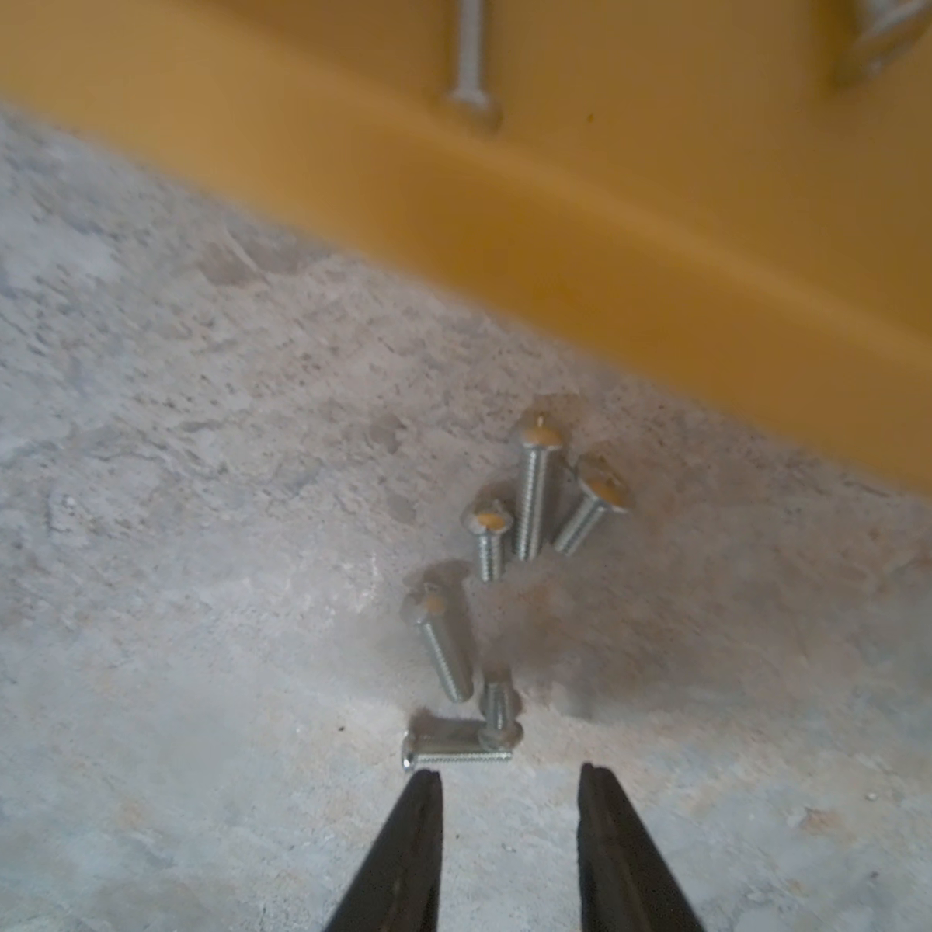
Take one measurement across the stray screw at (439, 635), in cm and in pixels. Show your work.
Physical span ≈ 2.3 cm
Edge pixels: (416, 592), (471, 693)
Span in the image = √((471 − 416)² + (693 − 592)²) = 115 px
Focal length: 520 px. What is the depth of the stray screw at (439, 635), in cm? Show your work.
Distance = focal length × physical span / span in the image = 520 × 2.3 / 115 = 10.4 cm
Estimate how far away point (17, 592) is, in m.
0.105
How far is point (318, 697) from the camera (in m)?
0.110
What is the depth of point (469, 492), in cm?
9.7
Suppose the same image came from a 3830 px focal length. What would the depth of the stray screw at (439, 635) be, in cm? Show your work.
Distance = focal length × physical span / span in the image = 3830 × 2.3 / 115 = 76.6 cm
